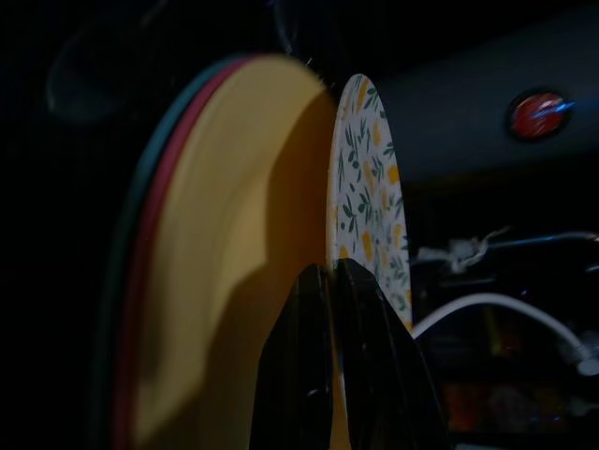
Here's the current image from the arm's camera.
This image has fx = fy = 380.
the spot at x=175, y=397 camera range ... 3.3 in
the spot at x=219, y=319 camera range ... 4.2 in
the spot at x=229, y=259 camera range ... 4.7 in
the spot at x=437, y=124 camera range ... 14.6 in
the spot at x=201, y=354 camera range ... 3.9 in
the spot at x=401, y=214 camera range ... 10.3 in
